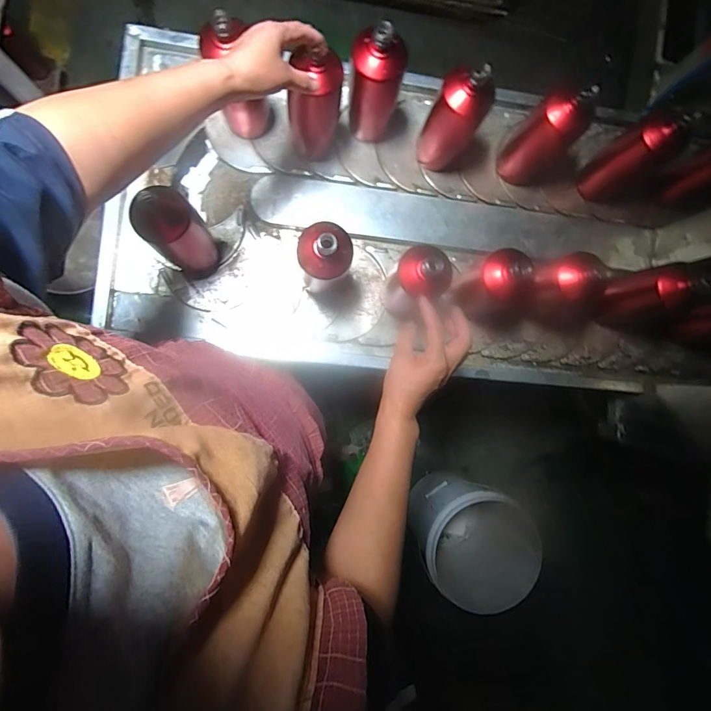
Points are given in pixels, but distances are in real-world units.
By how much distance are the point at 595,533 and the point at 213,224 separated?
1.35 meters

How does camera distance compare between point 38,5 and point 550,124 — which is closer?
point 550,124

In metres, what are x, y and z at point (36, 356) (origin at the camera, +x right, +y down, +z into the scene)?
(-0.178, 0.001, 0.222)

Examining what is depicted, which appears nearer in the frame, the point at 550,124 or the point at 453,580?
the point at 550,124

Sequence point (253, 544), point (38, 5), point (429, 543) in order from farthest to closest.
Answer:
1. point (38, 5)
2. point (429, 543)
3. point (253, 544)

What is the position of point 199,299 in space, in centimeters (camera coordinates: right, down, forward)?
(-27.2, -9.7, 69.2)

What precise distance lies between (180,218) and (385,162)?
1.312ft

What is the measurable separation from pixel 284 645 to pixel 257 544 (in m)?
0.06

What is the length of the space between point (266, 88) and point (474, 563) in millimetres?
1350

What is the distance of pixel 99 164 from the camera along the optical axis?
0.36 meters

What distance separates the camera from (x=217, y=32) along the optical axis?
517mm

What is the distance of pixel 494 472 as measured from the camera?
57.71 inches

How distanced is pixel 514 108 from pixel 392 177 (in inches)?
10.76

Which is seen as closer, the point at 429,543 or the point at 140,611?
the point at 140,611

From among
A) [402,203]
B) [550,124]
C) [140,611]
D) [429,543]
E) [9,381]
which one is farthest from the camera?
[429,543]

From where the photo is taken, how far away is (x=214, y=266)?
695 millimetres

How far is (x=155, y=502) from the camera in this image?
22.6 centimetres

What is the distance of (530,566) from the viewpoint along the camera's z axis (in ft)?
3.84

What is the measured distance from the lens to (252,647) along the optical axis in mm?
200

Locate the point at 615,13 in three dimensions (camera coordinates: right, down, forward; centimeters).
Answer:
(84.7, -111.2, 129.6)

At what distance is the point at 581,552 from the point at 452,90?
49.32 inches

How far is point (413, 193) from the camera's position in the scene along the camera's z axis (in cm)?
73.6

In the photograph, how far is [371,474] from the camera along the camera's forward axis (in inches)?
17.27
